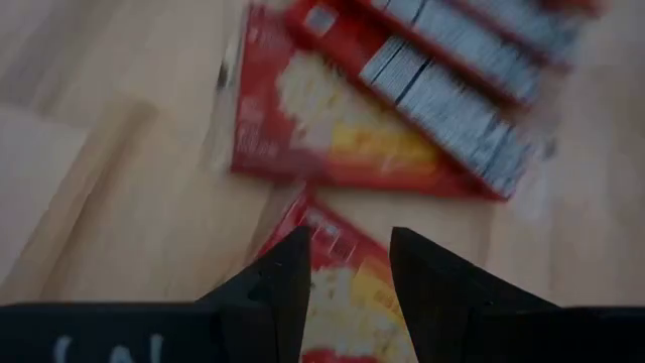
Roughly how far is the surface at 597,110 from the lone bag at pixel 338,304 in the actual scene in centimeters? 24.4 centimetres
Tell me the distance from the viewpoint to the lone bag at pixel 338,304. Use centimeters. 16.0 centimetres
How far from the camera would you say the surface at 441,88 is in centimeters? 18.5 centimetres
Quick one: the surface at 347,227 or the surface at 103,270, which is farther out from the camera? the surface at 347,227
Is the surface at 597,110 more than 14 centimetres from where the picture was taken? yep
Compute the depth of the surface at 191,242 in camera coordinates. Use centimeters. 14.7 centimetres
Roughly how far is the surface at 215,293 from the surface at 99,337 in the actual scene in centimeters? 2.8 centimetres
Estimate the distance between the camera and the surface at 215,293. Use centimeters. 6.2 centimetres
